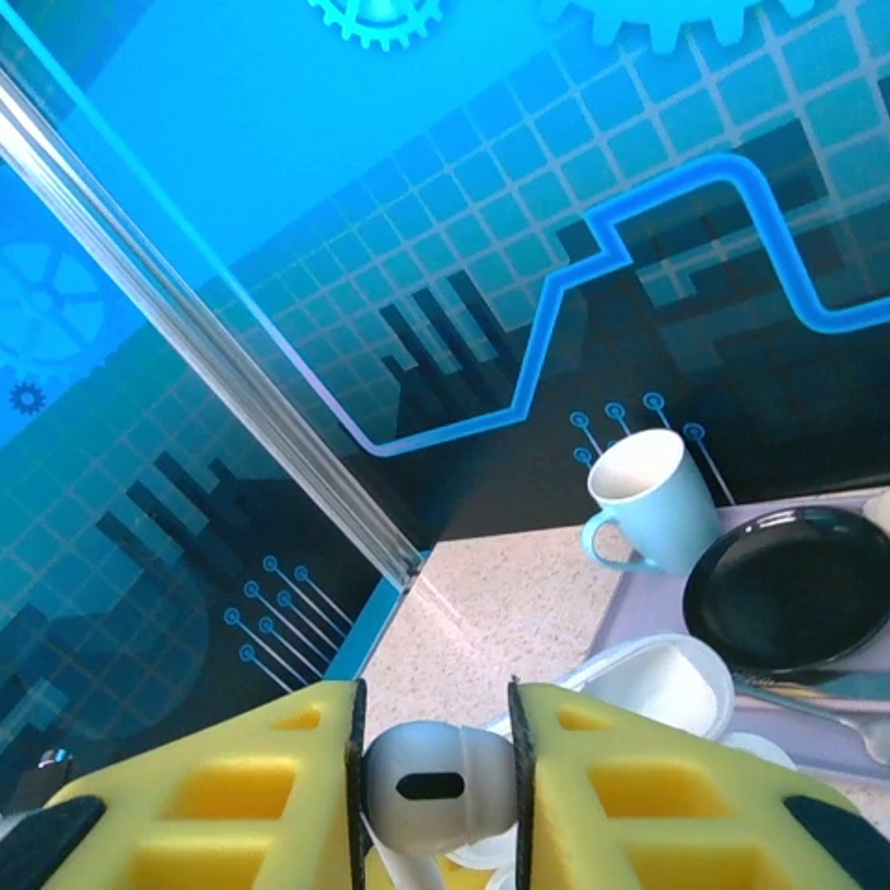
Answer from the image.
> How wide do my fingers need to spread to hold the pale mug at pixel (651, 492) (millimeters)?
The pale mug at pixel (651, 492): about 95 millimeters.
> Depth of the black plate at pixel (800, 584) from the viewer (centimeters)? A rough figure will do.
The camera is 52 centimeters from the black plate at pixel (800, 584).
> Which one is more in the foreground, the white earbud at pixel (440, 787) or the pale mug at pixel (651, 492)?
The white earbud is closer.
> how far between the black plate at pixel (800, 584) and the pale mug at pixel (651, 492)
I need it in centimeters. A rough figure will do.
approx 12 centimeters
